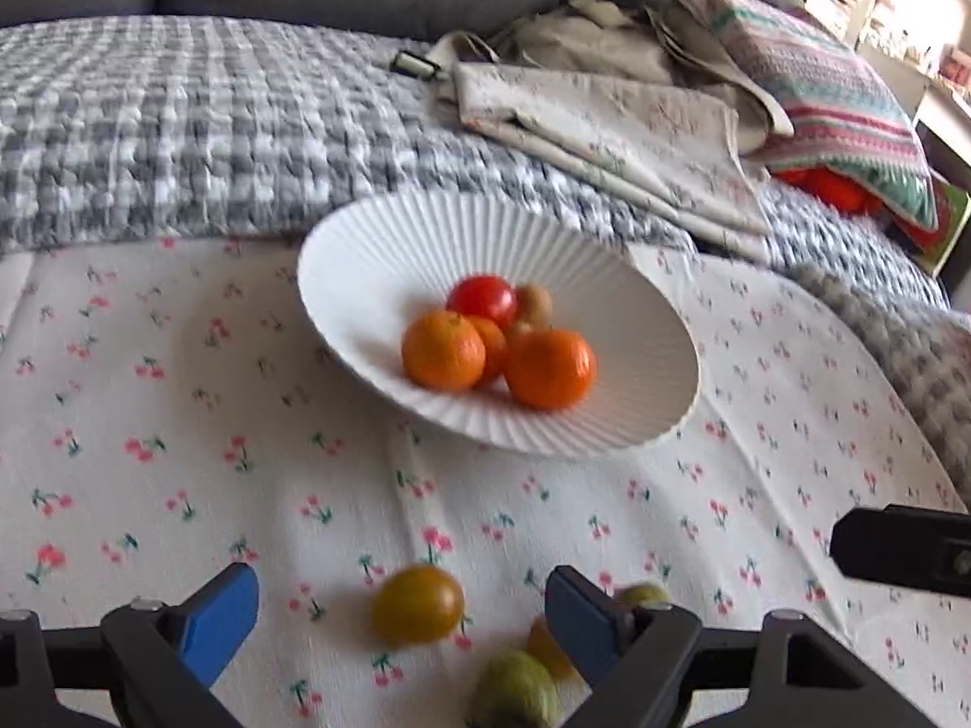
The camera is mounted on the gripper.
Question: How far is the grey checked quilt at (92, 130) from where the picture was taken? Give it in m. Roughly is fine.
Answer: 0.32m

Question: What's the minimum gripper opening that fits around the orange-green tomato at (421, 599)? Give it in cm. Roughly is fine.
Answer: 3cm

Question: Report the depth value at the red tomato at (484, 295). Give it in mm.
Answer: 310mm

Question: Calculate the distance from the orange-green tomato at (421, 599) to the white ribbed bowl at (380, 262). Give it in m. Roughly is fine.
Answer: 0.20m

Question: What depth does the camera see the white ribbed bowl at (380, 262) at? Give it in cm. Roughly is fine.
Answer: 33cm

